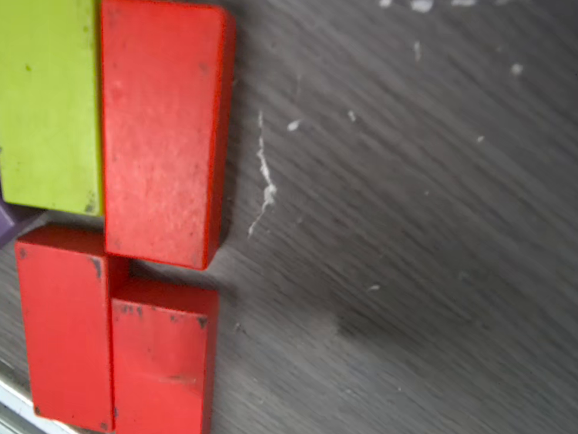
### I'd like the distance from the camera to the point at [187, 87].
89 millimetres

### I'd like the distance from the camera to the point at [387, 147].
103 millimetres

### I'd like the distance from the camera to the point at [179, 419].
116 millimetres

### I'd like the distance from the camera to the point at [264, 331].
121 millimetres

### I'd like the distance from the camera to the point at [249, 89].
101 millimetres

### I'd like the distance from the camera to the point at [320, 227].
110 millimetres

